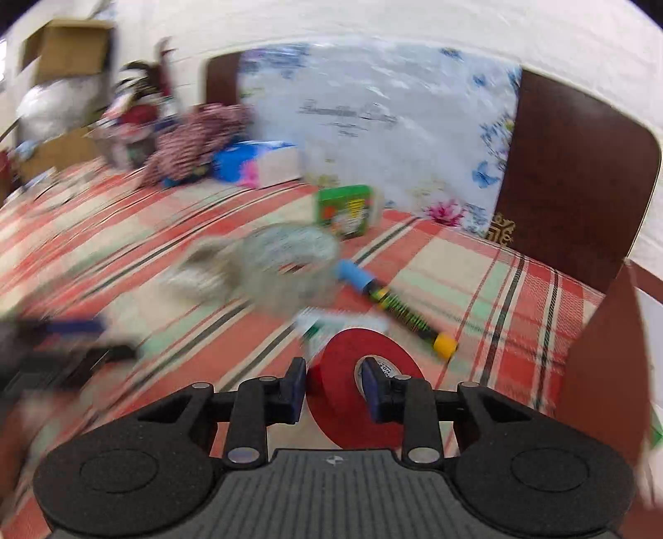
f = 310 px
Camera distance of point (311, 107)? Roughly is fine.
=> Roughly 44 cm from the viewpoint.
how far between point (185, 400) and point (125, 384)
Roughly is fine.
=> Somewhere around 15 cm.
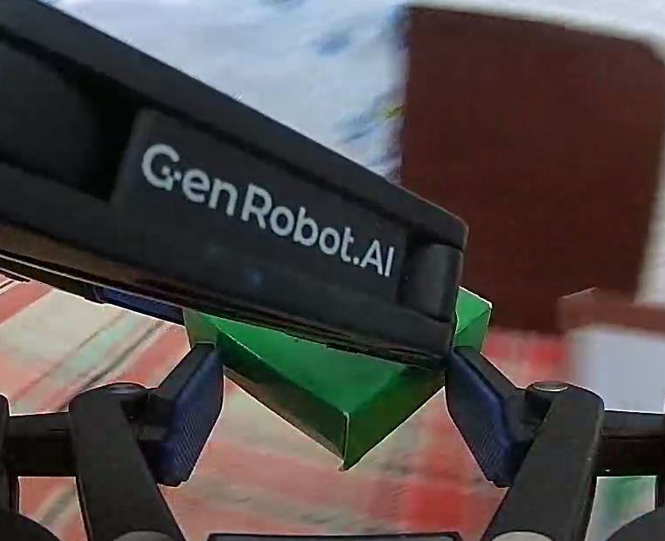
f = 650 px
Camera distance of point (152, 153)? Roughly is fine.
=> Roughly 6 cm from the viewpoint.
how far between point (289, 82) and point (152, 153)
Roughly is fine.
=> Somewhere around 44 cm.
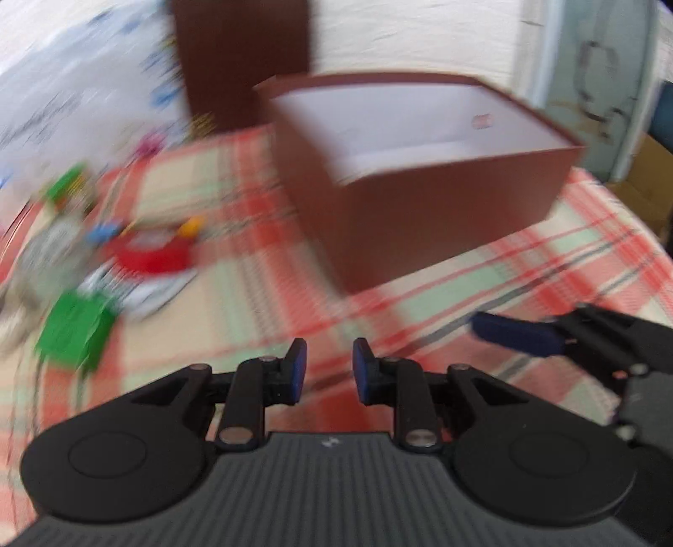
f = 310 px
Camera distance of point (409, 32)? Roughly is fine.
=> Roughly 42 cm from the viewpoint.
how far between point (288, 450) and point (399, 17)
Roughly is fine.
=> Somewhere around 60 cm.
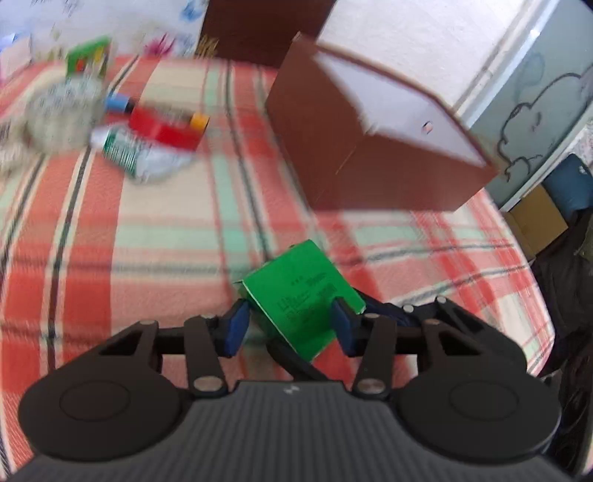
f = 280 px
Camera distance of point (431, 239)? Roughly is fine.
=> Roughly 31 cm from the viewpoint.
how far between point (431, 239) and point (136, 137)
Roughly is fine.
=> Somewhere around 33 cm.
